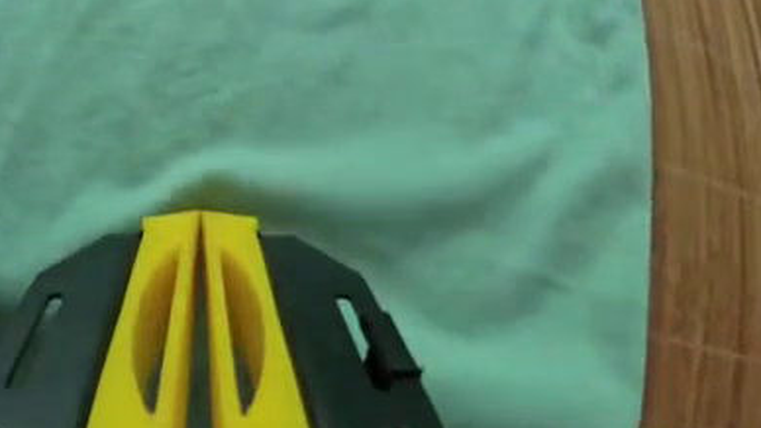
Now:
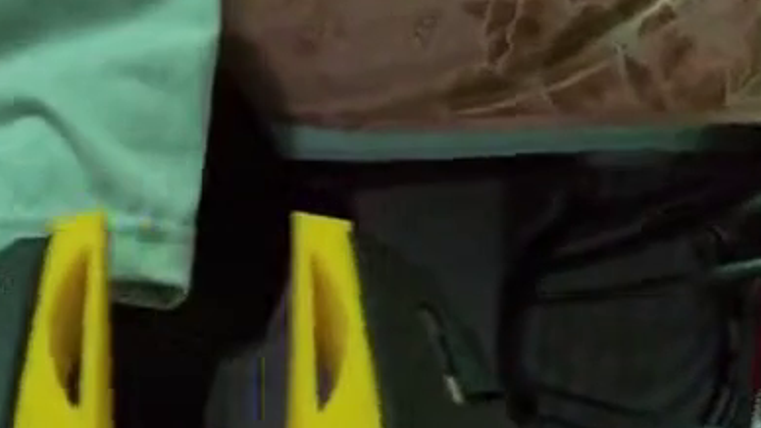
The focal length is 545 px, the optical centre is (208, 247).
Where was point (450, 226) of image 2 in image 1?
out of view
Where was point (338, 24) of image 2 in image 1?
out of view
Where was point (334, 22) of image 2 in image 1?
out of view
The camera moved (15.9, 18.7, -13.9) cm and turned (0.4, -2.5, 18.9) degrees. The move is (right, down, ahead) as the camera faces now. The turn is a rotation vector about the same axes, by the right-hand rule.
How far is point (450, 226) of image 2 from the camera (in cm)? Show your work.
Same point in image 1: out of view, so can't triangulate
Estimated depth ≈ 78.9 cm
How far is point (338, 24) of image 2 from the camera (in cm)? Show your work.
Same point in image 1: out of view, so can't triangulate
Estimated depth ≈ 29.8 cm
